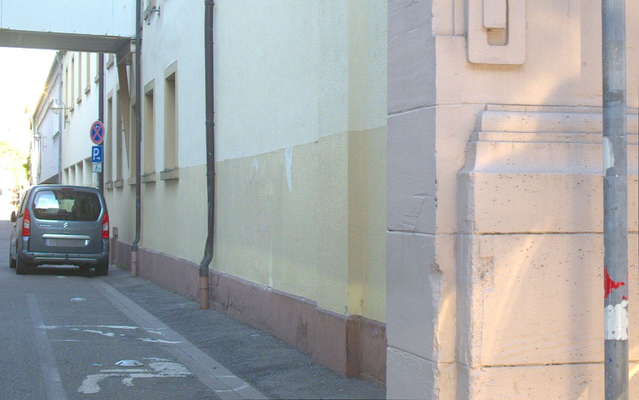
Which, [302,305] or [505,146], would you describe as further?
[302,305]

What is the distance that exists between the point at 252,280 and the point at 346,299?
4.04 meters

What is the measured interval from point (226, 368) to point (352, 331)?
5.52 ft

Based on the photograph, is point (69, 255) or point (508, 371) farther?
point (69, 255)

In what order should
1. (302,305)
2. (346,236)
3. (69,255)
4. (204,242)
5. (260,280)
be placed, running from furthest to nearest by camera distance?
(69,255) → (204,242) → (260,280) → (302,305) → (346,236)

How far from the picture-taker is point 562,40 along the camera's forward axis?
10.2ft

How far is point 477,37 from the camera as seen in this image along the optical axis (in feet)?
10.0

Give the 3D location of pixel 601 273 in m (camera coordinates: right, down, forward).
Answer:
(0.75, 0.20, 3.02)

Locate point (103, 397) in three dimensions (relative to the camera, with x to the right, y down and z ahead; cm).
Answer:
(-145, 135, 773)

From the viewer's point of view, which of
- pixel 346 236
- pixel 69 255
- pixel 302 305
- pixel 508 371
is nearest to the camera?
pixel 508 371

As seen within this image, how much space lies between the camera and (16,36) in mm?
21572

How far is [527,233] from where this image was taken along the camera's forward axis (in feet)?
9.83

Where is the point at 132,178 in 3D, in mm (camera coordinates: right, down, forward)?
(-4040, -376, 24939)

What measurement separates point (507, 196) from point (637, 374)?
23.5 inches

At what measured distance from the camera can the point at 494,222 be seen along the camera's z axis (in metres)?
2.97

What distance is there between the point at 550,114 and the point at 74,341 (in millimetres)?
8461

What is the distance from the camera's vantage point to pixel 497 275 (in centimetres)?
297

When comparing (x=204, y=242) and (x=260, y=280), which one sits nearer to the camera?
(x=260, y=280)

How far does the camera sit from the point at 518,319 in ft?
9.82

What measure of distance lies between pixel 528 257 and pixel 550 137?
33 centimetres

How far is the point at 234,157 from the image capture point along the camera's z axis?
13.1 meters

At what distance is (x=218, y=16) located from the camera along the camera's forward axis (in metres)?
13.7

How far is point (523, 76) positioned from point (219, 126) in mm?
10838
